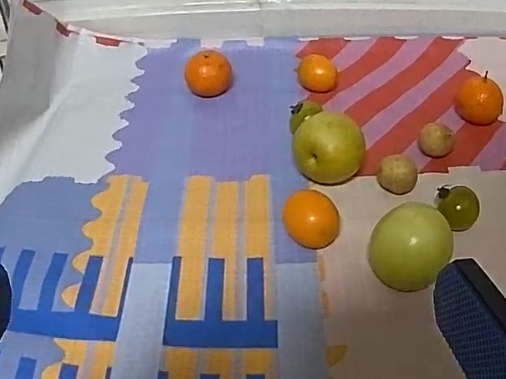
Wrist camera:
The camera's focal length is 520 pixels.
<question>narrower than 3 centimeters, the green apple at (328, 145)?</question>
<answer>No.</answer>
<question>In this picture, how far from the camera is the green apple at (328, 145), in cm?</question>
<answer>32 centimeters.</answer>
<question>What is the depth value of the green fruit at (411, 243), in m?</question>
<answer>0.26 meters.</answer>
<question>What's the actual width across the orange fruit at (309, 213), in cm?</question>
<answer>3 centimeters.</answer>
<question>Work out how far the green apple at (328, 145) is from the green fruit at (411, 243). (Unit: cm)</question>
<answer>9 centimeters.</answer>
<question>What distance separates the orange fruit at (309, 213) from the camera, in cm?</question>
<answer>29 centimeters.</answer>
